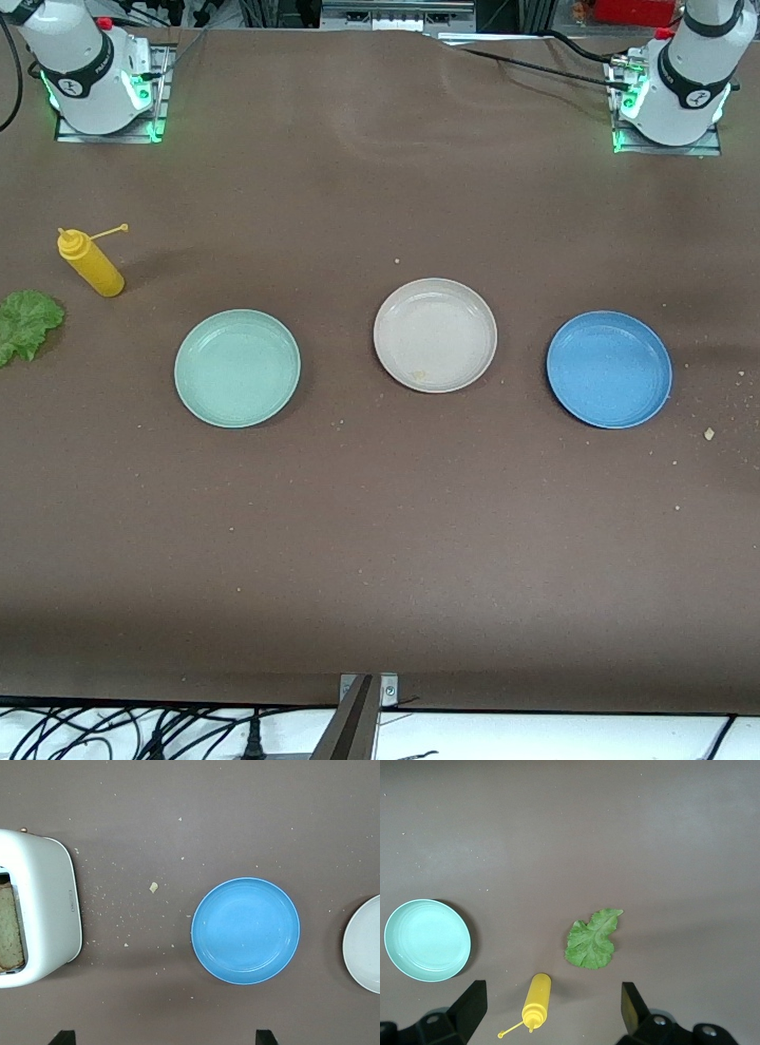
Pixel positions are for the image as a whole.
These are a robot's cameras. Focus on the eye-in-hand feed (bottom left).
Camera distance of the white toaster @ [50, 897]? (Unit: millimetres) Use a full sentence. In camera coordinates, the white toaster @ [50, 897] has a depth of 450 millimetres.
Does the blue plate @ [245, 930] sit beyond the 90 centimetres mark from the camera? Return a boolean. False
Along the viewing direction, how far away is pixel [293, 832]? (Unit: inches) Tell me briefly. From the lens, pixel [293, 832] is about 22.3 inches away.
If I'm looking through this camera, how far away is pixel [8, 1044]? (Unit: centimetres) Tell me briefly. Pixel [8, 1044] has a depth from the camera of 59.3 centimetres.
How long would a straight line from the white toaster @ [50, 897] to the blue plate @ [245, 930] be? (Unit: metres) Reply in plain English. Straight-line distance, the white toaster @ [50, 897] to the blue plate @ [245, 930]: 0.342 metres.
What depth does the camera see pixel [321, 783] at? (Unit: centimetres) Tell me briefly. Measured from the camera, pixel [321, 783] is 56.1 centimetres away.
